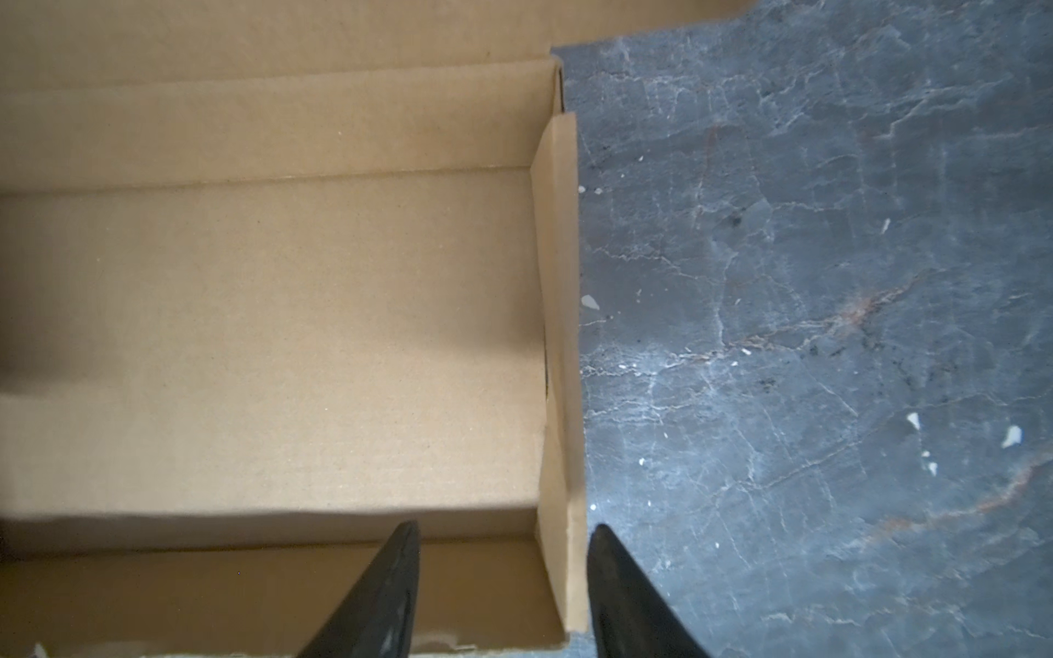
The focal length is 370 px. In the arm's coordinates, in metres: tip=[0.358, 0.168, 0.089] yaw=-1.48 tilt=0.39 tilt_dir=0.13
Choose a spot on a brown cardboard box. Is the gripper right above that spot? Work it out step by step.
Brown cardboard box: pixel (290, 181)
Where the gripper would land: (502, 433)
Offset right in the image ≈ -0.089 m
Offset up in the image ≈ 0.105 m
Image right, in the arm's axes = (cos(yaw), sin(yaw)) = (cos(-1.48), sin(-1.48)) = (0.091, -0.996)
Image up, in the arm's axes = (-sin(yaw), cos(yaw)) = (0.996, 0.091)
Move = offset right × image right + offset up × image up = -0.089 × (0.091, -0.996) + 0.105 × (0.996, 0.091) = (0.096, 0.098) m
Goal = tip + move = (0.358, 0.168) + (0.096, 0.098) = (0.454, 0.266) m
Distance to move = √(0.096² + 0.098²) = 0.137 m
Lined up (within 0.02 m)? 0.137 ≥ 0.02, so no
